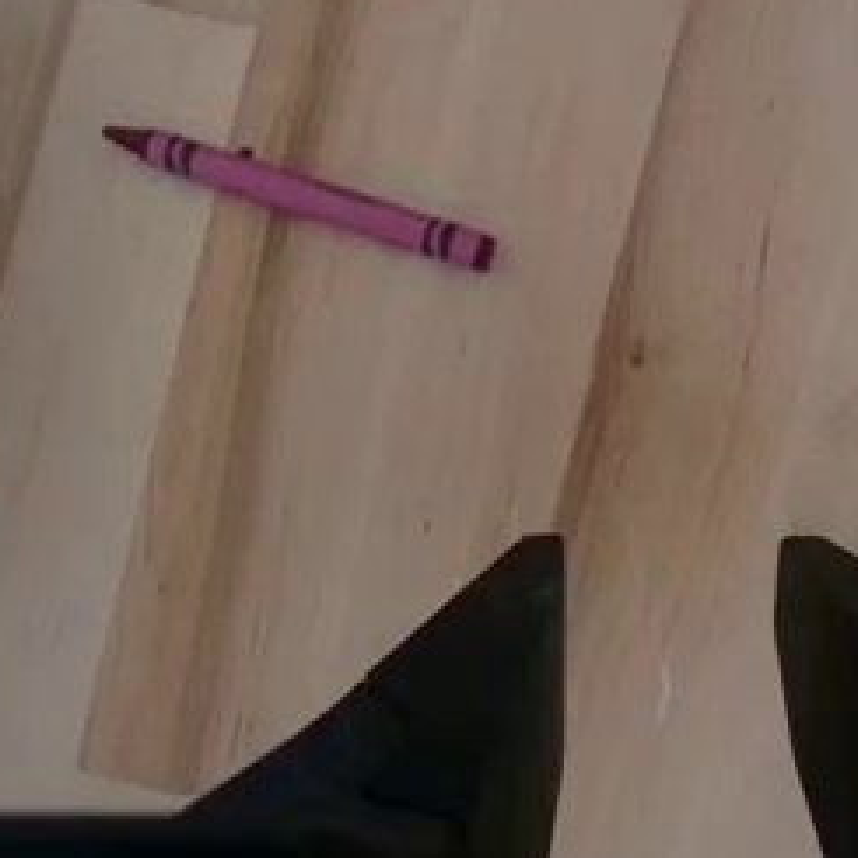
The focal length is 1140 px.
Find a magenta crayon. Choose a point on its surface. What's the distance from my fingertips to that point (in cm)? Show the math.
Where the fingertips would meet: at (691, 598), depth ≈ 11.0 cm
Magenta crayon: at (299, 197), depth ≈ 25.3 cm
Forward = object depth − fingertip depth = 25.3 − 11.0 = 14.3 cm
Right of the fingertips ≈ -7.4 cm
Down from the fingertips ≈ -6.4 cm
Total distance = √(forward² + right² + down²) = √(14.3² + (-7.4)² + (-6.4)²) = 17.3 cm
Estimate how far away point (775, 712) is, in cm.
26.0
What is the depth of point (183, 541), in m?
0.260
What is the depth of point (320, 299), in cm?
25.8
